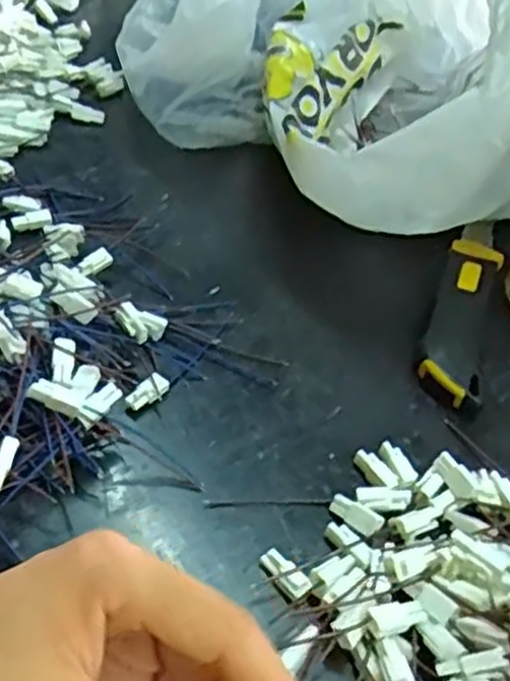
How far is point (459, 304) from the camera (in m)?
0.440
